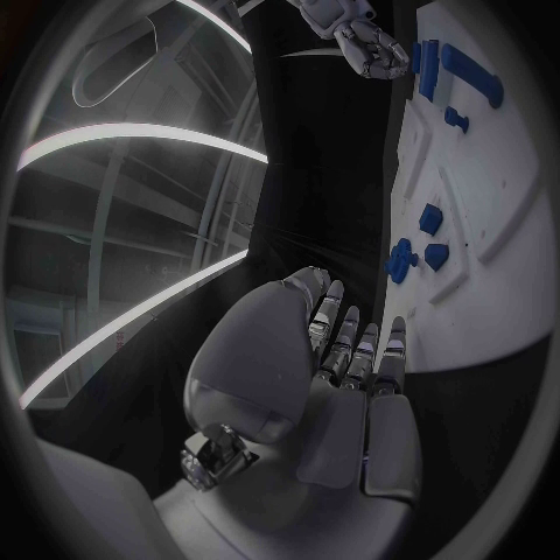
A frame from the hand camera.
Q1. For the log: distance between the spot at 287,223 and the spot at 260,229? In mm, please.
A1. 330 millimeters

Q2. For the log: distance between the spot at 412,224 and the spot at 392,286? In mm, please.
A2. 91 millimeters

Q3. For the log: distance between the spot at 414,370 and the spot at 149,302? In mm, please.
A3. 1757 millimeters

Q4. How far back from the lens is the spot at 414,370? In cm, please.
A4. 11.4 centimeters

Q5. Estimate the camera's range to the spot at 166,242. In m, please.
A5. 1.882 meters

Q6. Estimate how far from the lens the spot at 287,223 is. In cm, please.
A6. 151.8 centimeters

